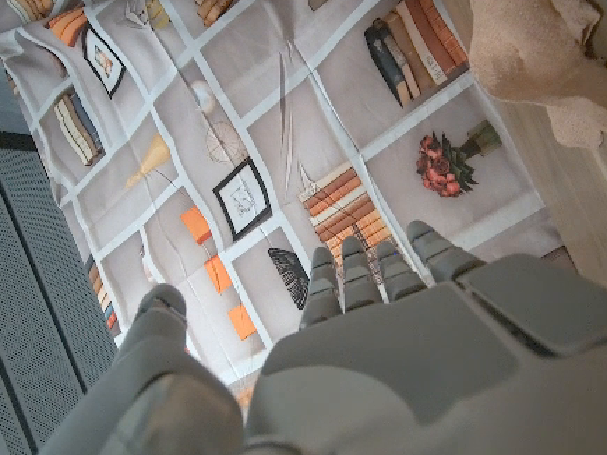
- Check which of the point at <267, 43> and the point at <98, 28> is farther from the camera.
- The point at <98, 28>.
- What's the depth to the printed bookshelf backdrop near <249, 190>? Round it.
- 56 cm.
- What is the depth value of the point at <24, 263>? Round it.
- 127 cm.
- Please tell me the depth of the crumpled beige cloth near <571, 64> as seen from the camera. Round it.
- 21 cm.
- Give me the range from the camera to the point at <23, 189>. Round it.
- 138 cm.
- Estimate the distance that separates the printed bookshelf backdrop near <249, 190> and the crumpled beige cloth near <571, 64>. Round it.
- 46 cm.
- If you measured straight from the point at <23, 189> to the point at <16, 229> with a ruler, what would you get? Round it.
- 19 cm.
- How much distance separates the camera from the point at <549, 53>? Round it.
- 21 cm.
